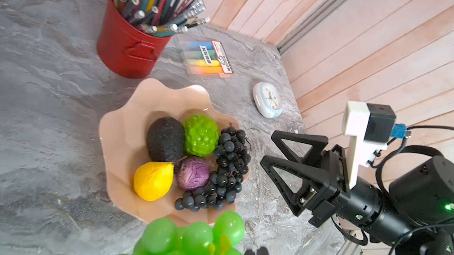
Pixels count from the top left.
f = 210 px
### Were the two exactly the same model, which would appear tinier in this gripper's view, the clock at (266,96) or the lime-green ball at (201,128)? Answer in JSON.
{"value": "the clock"}

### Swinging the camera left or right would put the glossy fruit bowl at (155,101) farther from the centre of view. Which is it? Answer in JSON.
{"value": "right"}

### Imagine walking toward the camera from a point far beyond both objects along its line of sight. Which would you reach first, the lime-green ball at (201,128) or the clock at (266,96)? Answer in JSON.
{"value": "the clock"}

